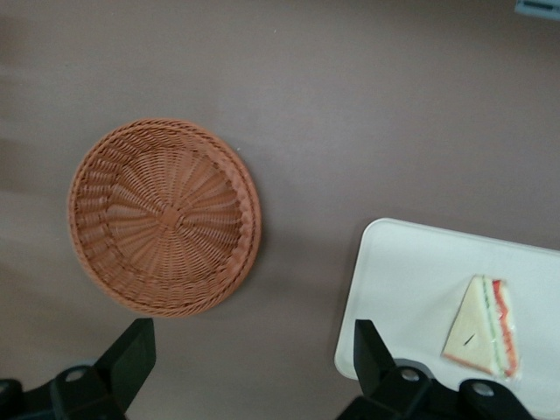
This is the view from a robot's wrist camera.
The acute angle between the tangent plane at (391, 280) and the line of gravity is 90°.
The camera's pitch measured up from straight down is 7°.
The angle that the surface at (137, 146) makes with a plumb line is 32°.
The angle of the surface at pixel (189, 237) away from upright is 90°.
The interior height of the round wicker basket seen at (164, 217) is 0.046 m.
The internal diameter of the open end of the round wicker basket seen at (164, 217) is 0.274 m.
